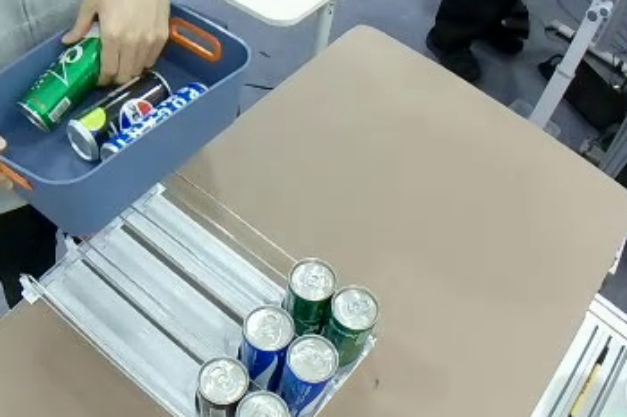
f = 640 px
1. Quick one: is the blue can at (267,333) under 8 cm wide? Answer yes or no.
yes
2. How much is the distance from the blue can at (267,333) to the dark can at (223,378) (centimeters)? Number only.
6.3
